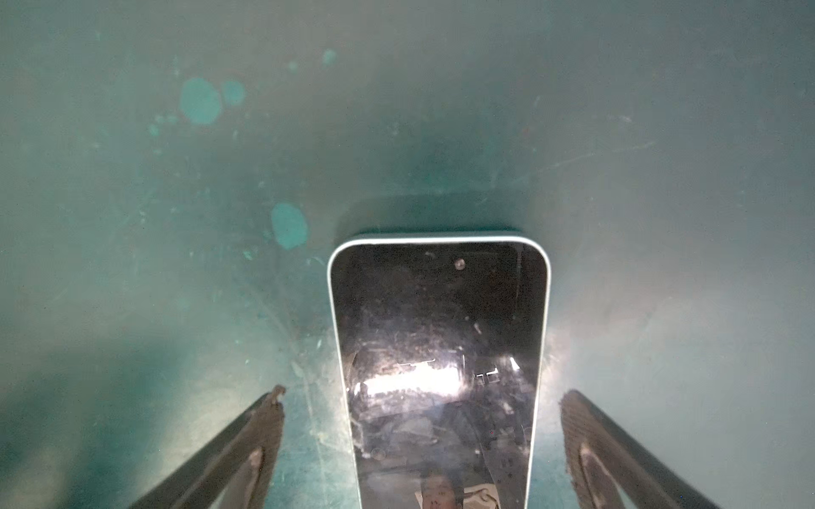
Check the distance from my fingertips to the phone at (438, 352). It measures 18 millimetres.
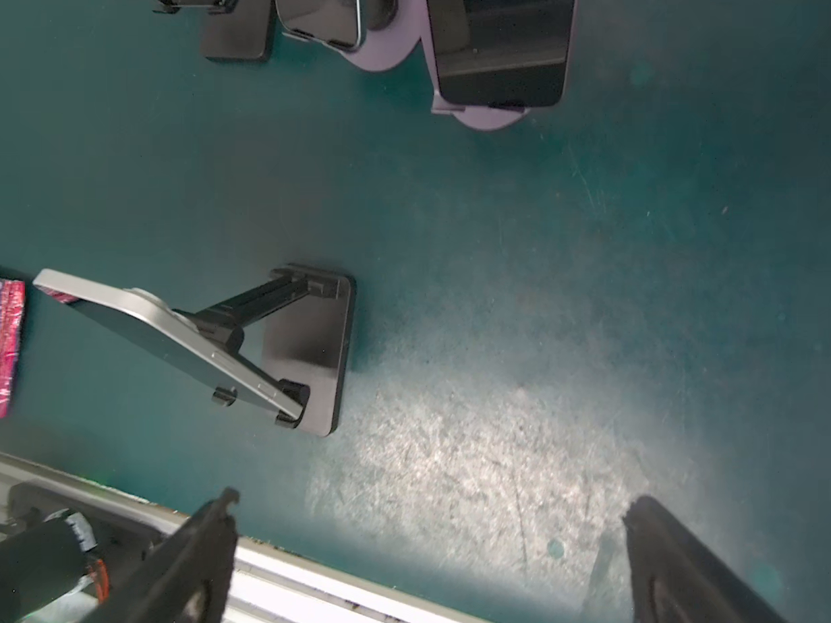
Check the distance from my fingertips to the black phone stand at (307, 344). It measures 268 millimetres.
